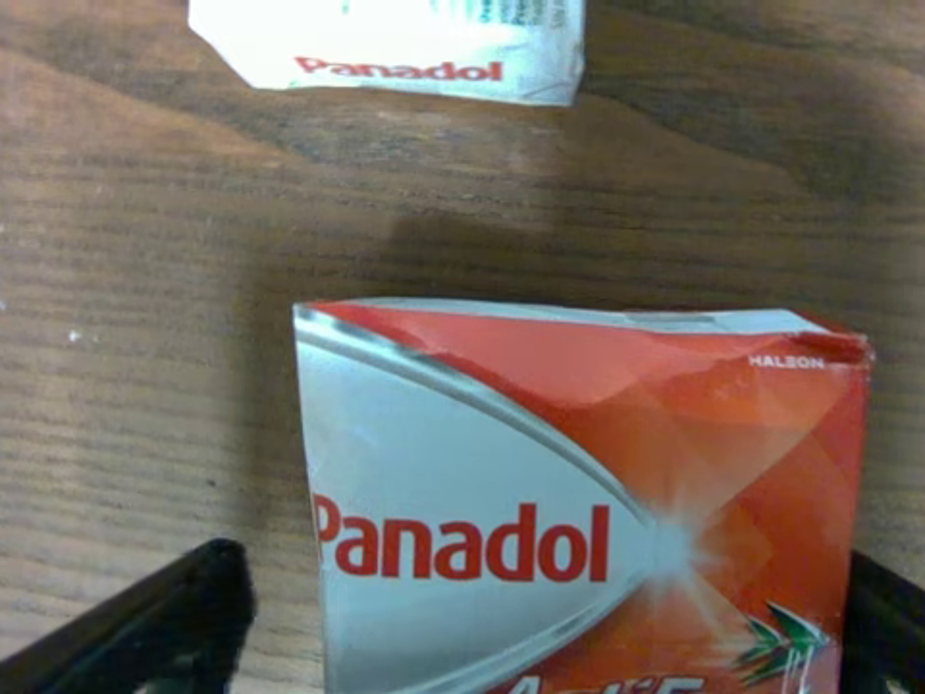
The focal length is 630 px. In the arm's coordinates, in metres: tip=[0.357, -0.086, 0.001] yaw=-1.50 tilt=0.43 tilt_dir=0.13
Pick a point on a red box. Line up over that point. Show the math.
Red box: pixel (579, 504)
Spot straight below the gripper: (499, 569)
Offset right in the picture ≈ 0.009 m
Offset up in the picture ≈ 0.017 m
Picture right, in the arm's axes = (cos(yaw), sin(yaw)) = (cos(-1.50), sin(-1.50)) = (0.071, -0.997)
Picture up, in the arm's axes = (-sin(yaw), cos(yaw)) = (0.997, 0.071)
Move = offset right × picture right + offset up × picture up = 0.009 × (0.071, -0.997) + 0.017 × (0.997, 0.071) = (0.018, -0.008) m
Goal = tip + move = (0.357, -0.086) + (0.018, -0.008) = (0.375, -0.094) m
Distance to move = √(0.018² + (-0.008)²) = 0.01970 m
Lined up before the move (within 0.02 m)? 0.01970 < 0.02, so yes
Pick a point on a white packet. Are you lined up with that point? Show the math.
White packet: pixel (396, 45)
Spot straight below the gripper: (499, 569)
Offset right in the picture ≈ -0.013 m
Offset up in the picture ≈ 0.072 m
Picture right, in the arm's axes = (cos(yaw), sin(yaw)) = (cos(-1.50), sin(-1.50)) = (0.071, -0.997)
Picture up, in the arm's axes = (-sin(yaw), cos(yaw)) = (0.997, 0.071)
Move = offset right × picture right + offset up × picture up = -0.013 × (0.071, -0.997) + 0.072 × (0.997, 0.071) = (0.071, 0.018) m
Goal = tip + move = (0.357, -0.086) + (0.071, 0.018) = (0.428, -0.068) m
Distance to move = √(0.071² + 0.018²) = 0.073 m
Lined up (within 0.02 m)? 0.073 ≥ 0.02, so no
